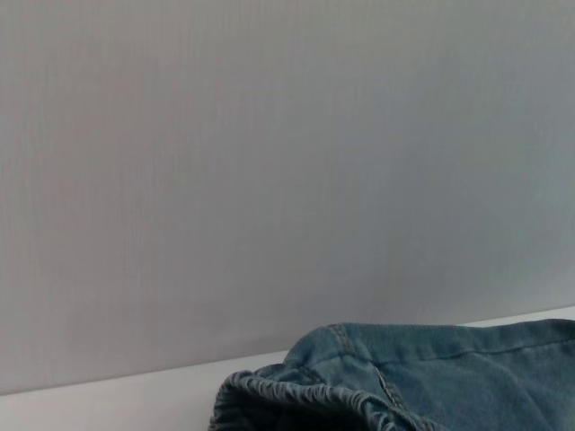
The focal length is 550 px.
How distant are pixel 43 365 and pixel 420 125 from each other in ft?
1.084

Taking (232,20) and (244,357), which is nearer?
(232,20)

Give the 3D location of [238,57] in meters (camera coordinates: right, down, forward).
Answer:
(-0.025, -0.092, 0.314)

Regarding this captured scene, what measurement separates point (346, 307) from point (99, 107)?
0.254 meters

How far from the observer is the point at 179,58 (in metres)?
0.306

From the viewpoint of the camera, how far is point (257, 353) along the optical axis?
0.473 meters

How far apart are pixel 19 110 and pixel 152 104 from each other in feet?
0.233

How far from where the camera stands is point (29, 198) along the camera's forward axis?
336 millimetres

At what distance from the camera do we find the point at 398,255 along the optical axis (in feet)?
1.435

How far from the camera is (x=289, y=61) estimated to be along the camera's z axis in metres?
0.323

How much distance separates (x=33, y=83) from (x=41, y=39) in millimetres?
25

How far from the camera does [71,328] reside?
40.5 cm

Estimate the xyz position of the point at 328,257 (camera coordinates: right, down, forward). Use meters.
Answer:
(0.036, 0.030, 0.420)

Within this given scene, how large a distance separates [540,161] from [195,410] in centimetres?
32.8

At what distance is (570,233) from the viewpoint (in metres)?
0.471

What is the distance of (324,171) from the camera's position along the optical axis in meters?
0.374

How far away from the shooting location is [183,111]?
324 millimetres

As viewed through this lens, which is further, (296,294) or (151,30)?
(296,294)

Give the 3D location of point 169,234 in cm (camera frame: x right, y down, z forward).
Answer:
(-7.6, 1.1, 37.3)

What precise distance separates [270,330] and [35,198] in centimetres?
21.3
